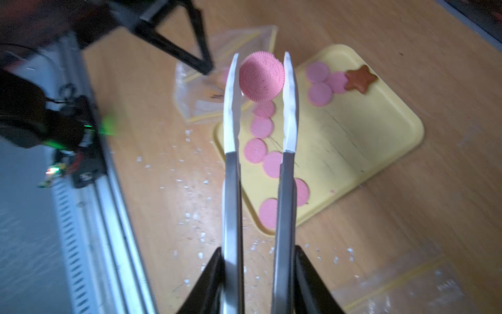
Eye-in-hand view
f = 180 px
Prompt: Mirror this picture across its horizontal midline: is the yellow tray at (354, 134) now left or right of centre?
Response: Right.

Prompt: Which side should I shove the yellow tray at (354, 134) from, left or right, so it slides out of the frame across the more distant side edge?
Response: Right.

